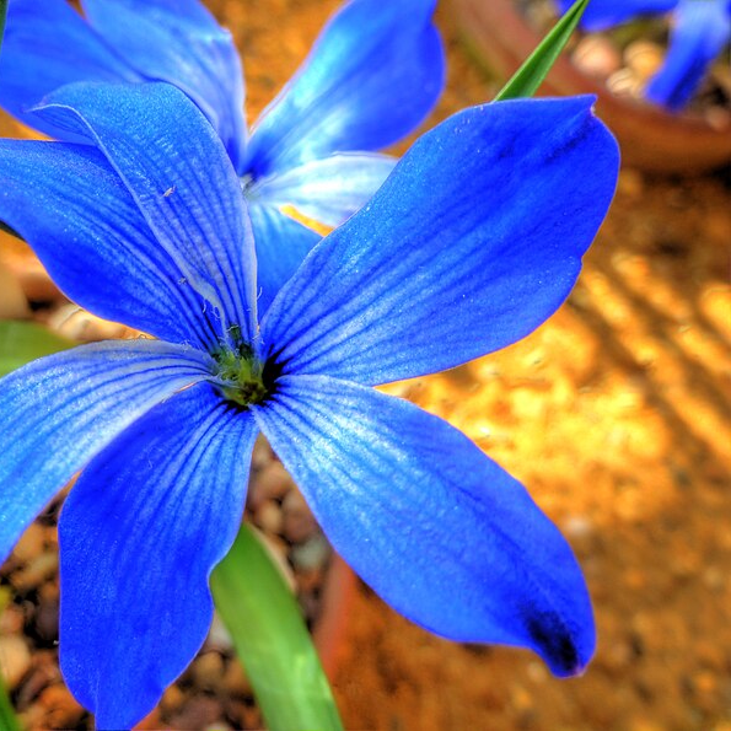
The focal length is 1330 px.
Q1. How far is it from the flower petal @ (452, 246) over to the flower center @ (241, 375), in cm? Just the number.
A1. 2.1

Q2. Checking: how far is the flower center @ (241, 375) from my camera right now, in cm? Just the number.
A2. 10.9

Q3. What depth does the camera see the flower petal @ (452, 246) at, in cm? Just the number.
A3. 9.9

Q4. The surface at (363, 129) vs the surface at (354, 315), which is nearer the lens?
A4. surface at (354, 315)

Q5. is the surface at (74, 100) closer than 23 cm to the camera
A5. Yes.

